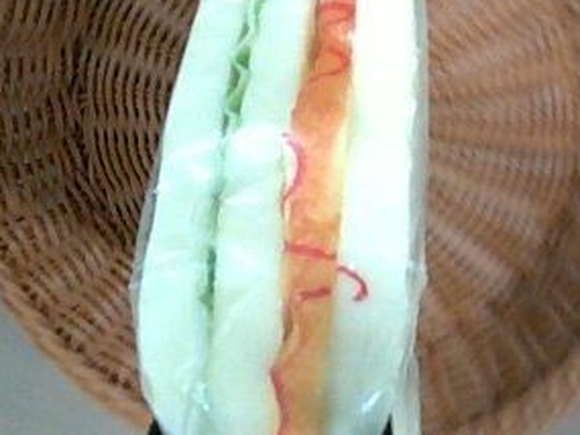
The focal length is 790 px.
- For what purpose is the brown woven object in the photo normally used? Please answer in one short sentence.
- It is normally used for holding or carrying items.
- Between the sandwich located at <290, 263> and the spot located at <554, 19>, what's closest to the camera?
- The sandwich.
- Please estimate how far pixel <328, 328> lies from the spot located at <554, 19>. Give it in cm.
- 22.0 cm.
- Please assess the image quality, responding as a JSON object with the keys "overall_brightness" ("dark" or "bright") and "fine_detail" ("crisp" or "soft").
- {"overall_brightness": "bright", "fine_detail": "soft"}
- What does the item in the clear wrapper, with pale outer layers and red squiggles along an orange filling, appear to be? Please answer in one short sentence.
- It appears to be a wrapped sandwich or filled bread roll.
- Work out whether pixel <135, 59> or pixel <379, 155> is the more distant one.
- Pixel <135, 59>.
